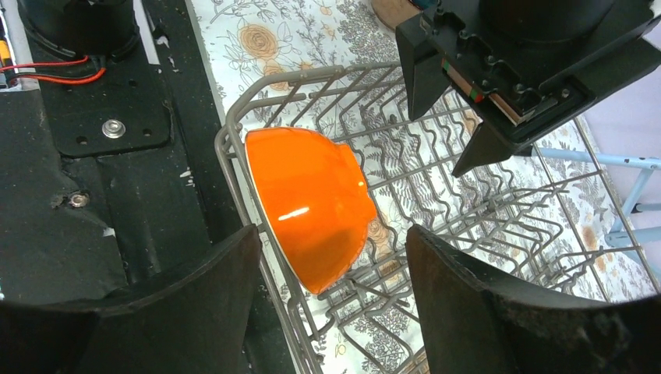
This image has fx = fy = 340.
> Give me the depth of the spot at pixel (68, 37).
A: 39.0cm B: 22.3cm C: 12.7cm
B: 22.3cm
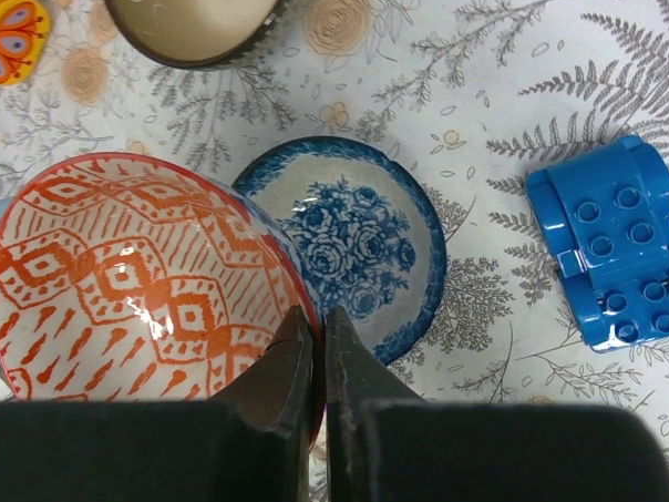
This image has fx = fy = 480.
> Give me the depth of the red-patterned bowl at (136, 269).
A: 8.8cm B: 18.0cm
B: 18.0cm
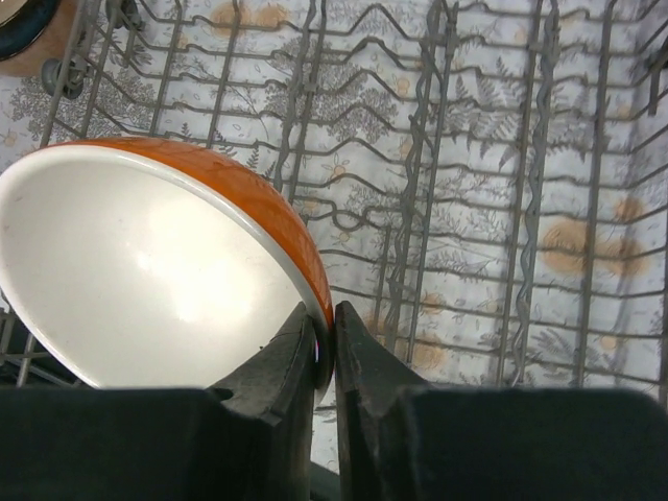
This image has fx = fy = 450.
> Give me the depth of the orange bowl at (142, 276).
A: 32.6cm B: 17.6cm
B: 17.6cm
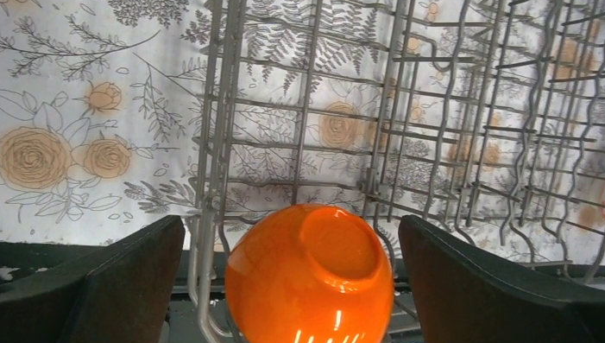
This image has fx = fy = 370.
> Give me the depth of the orange bowl at (310, 284).
A: 92.7cm B: 20.2cm C: 43.3cm
B: 20.2cm
